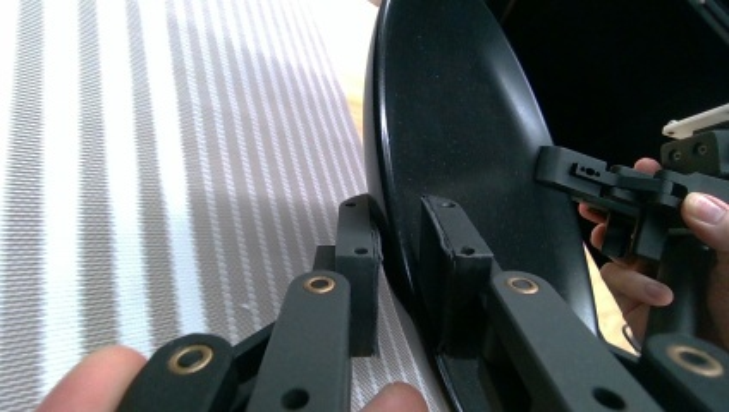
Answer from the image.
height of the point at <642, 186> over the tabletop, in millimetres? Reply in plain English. Its height is 152mm.
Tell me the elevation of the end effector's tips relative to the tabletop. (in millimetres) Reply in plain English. I'd estimate 106mm.
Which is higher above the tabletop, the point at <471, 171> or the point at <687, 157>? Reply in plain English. It's the point at <687, 157>.
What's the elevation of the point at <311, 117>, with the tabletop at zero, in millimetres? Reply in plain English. Its height is 0mm.
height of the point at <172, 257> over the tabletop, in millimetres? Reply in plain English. It's 0mm up.
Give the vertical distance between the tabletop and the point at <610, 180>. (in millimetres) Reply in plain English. It's 140mm up.
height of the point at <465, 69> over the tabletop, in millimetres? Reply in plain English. It's 115mm up.
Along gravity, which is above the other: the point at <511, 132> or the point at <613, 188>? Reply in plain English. It's the point at <613, 188>.
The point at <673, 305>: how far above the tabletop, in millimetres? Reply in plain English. It's 133mm up.
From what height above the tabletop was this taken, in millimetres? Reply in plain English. The camera is at 172mm.
